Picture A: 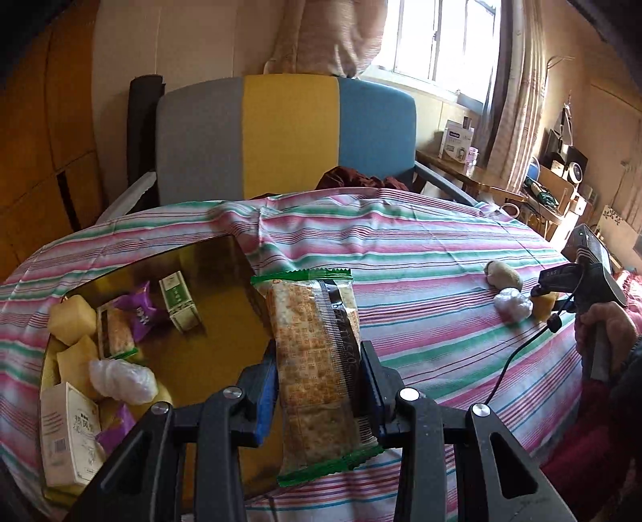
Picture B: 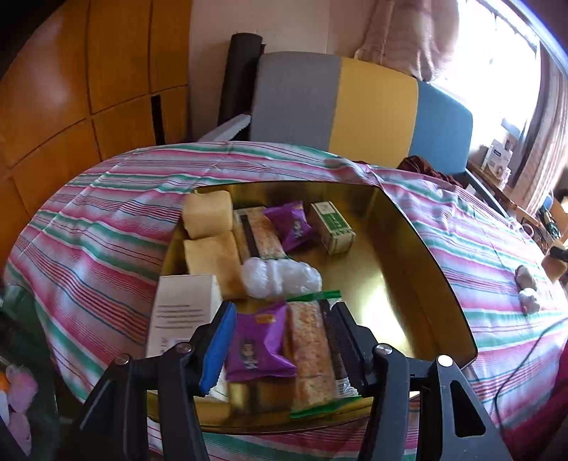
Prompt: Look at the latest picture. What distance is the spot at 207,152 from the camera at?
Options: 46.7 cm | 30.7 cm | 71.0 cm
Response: 46.7 cm

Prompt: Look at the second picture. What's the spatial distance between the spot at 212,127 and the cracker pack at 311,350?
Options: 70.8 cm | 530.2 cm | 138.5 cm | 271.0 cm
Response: 138.5 cm

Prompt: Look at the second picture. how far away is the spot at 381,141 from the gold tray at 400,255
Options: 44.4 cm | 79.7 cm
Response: 79.7 cm

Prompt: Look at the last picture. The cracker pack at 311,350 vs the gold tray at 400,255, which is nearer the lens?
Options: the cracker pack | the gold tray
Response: the cracker pack

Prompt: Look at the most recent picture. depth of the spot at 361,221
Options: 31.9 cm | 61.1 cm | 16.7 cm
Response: 31.9 cm

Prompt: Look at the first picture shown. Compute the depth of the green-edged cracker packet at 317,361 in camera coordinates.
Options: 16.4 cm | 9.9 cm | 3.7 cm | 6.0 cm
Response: 9.9 cm

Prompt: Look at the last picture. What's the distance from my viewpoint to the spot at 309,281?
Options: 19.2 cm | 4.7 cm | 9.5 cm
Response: 19.2 cm

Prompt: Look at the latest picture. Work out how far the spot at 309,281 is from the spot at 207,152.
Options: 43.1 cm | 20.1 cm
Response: 43.1 cm

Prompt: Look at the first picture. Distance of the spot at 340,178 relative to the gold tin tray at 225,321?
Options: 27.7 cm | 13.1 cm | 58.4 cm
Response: 58.4 cm

